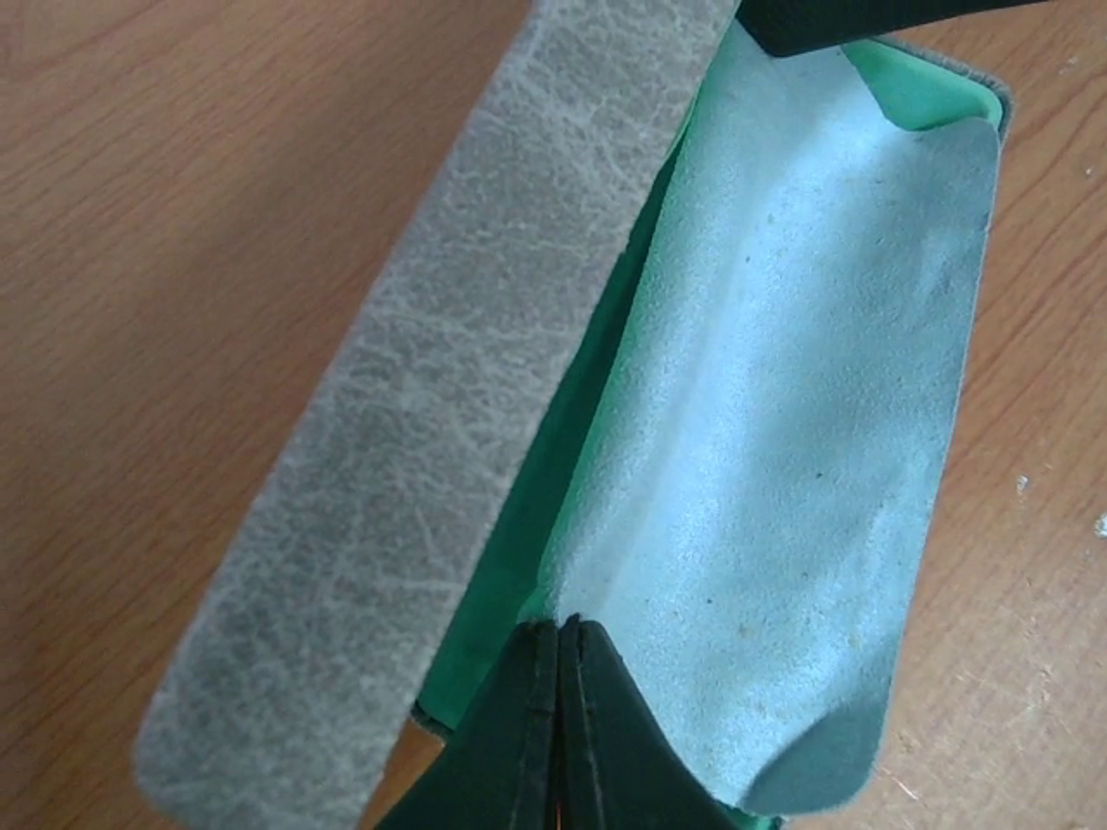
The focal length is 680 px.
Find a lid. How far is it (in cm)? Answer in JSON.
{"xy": [433, 398], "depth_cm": 5.3}
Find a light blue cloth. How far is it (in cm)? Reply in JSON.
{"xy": [796, 433], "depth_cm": 12.6}
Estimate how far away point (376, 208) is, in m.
0.147
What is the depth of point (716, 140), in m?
0.123
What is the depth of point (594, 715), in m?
0.066
